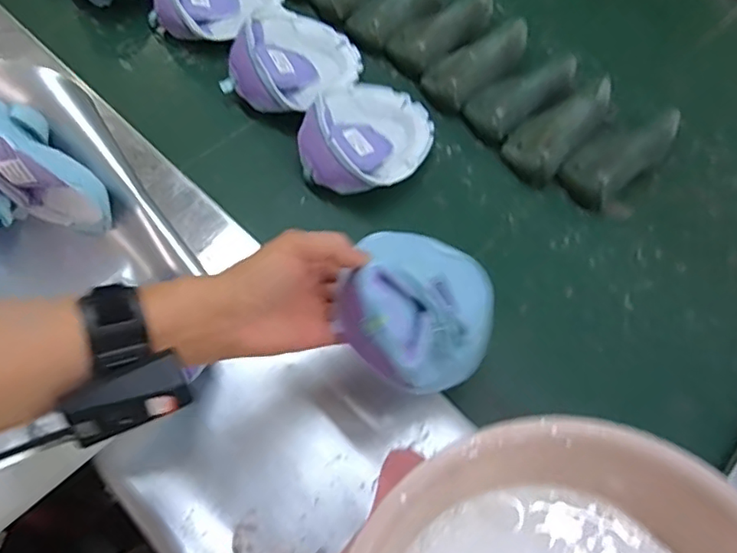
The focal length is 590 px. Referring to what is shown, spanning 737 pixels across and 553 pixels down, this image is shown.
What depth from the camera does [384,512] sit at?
0.370 metres

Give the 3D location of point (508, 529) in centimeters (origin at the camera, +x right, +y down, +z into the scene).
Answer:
(10.3, 18.5, 43.8)

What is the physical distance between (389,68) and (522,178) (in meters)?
0.236

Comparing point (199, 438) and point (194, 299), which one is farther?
point (199, 438)

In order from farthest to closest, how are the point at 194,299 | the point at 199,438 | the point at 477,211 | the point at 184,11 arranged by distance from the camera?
the point at 184,11, the point at 477,211, the point at 199,438, the point at 194,299

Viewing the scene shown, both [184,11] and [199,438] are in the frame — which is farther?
[184,11]

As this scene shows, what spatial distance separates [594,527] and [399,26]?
0.623 meters

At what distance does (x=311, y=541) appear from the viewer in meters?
0.471

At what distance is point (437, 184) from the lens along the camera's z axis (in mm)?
686

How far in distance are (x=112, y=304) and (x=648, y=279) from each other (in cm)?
53.8

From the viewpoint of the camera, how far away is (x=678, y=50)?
0.811 m

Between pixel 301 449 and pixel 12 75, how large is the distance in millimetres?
459

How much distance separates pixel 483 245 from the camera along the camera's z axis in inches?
25.59

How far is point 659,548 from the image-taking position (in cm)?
43.7

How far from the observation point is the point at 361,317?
41.9cm

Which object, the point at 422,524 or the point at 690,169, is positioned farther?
the point at 690,169

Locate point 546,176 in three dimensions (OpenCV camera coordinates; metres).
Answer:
(0.204, -0.115, 0.679)

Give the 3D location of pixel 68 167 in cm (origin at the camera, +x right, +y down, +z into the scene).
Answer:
(-27.0, -9.8, 52.9)

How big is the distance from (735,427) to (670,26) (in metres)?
0.579

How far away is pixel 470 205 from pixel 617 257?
0.559 feet

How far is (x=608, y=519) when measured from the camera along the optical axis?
442mm

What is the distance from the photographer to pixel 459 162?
71.0 centimetres

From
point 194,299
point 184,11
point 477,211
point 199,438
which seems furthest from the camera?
point 184,11
